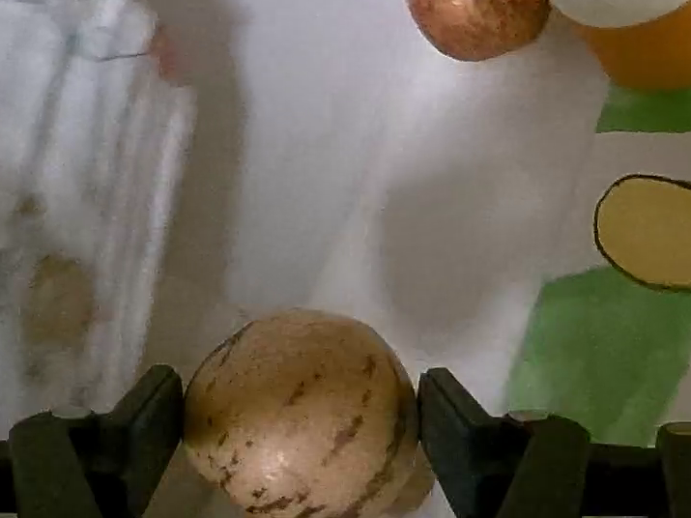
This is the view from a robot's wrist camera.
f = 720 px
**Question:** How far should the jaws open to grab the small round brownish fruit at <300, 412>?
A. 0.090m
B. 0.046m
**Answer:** B.

